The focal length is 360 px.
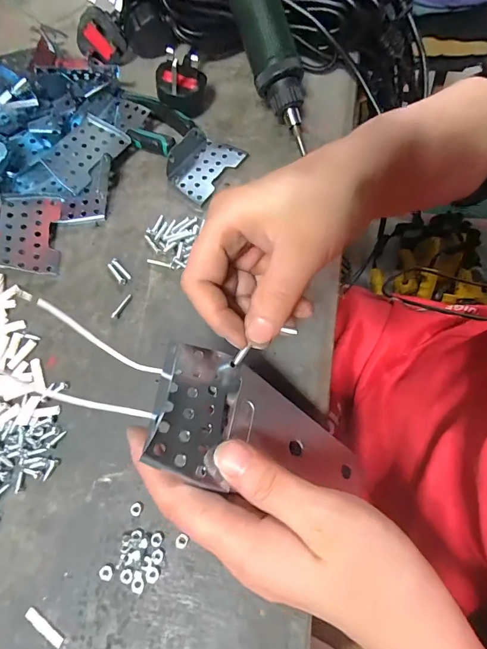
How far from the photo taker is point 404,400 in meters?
0.35

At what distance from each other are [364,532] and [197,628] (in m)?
0.13

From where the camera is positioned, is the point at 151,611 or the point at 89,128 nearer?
the point at 151,611

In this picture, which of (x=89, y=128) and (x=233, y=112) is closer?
(x=89, y=128)

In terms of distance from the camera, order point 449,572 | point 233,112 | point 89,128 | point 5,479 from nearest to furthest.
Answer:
point 5,479
point 449,572
point 89,128
point 233,112

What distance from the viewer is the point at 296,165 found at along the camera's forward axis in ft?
0.60

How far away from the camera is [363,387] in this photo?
0.38 metres

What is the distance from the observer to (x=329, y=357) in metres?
0.26

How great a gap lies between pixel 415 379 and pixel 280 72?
309mm

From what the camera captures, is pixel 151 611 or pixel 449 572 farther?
pixel 449 572

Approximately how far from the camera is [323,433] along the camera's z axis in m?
0.22

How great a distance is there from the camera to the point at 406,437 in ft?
1.07

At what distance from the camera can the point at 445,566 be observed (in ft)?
0.91

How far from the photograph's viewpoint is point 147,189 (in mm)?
325

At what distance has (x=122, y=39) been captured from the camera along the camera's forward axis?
366 millimetres

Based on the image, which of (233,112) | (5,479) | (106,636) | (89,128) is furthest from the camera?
(233,112)

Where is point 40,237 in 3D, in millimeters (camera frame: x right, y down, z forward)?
(-168, -72, 299)

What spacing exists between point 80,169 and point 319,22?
0.26 metres

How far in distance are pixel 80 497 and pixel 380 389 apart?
0.953 ft

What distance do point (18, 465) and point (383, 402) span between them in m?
0.32

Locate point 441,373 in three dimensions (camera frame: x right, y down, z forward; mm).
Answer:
(188, 47, 343)

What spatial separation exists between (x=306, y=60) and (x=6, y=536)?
0.48m

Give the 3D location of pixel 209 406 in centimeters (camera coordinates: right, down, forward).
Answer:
(-1.7, 4.2, 18.2)
